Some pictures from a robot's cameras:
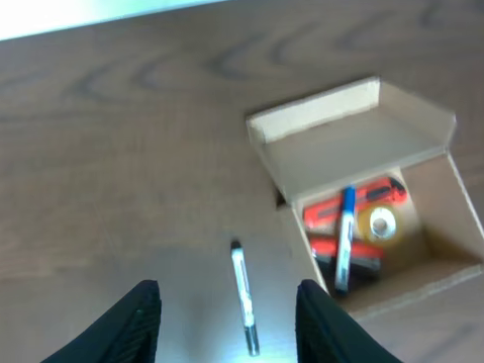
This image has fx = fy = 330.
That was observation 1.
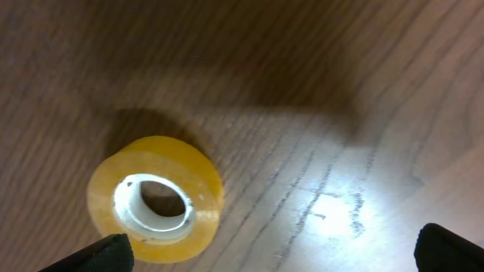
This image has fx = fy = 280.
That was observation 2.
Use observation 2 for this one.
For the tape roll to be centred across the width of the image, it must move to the right.
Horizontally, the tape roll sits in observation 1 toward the right.
